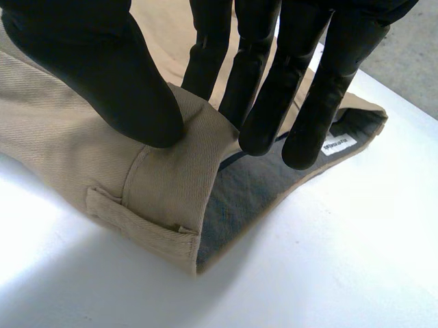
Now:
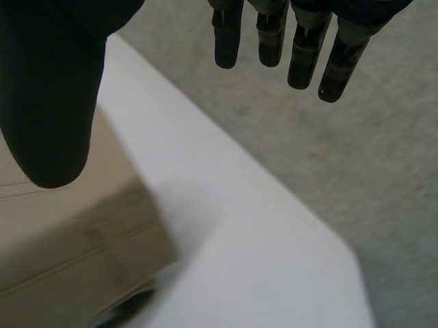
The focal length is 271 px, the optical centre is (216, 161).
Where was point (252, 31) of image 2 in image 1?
out of view
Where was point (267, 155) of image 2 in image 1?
[415, 88]
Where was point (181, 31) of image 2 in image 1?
out of view
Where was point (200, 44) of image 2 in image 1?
out of view
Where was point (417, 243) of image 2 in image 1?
out of view
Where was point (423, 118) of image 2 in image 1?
out of view
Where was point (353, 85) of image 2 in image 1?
out of view
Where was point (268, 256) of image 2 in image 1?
out of view
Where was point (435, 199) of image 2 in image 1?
out of view
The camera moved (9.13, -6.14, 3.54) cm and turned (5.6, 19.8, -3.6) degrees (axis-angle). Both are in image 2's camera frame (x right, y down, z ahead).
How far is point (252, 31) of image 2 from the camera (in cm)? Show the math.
In image 1: out of view, so can't triangulate
Estimated depth ~ 61.2 cm
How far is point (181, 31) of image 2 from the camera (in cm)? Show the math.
In image 1: out of view, so can't triangulate
Estimated depth ~ 66.4 cm
